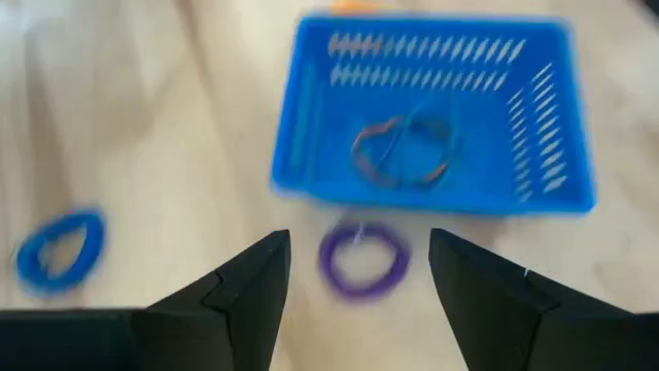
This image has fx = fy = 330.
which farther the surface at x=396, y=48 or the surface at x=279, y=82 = surface at x=279, y=82
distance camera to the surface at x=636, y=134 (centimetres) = 22.0
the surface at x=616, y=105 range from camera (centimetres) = 22.8
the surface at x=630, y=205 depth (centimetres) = 20.4
